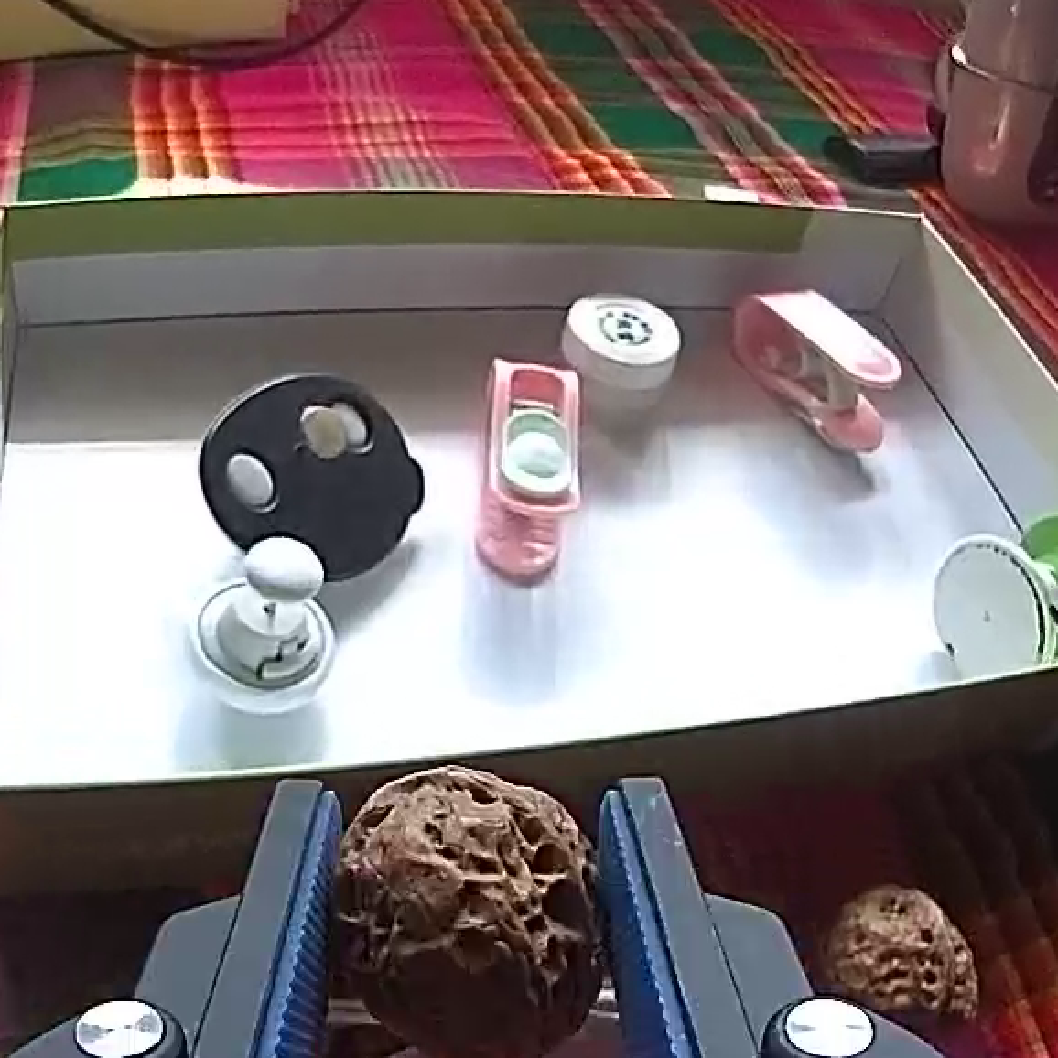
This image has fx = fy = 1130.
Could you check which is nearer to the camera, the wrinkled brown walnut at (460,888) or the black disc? The wrinkled brown walnut
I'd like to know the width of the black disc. 4.1 centimeters
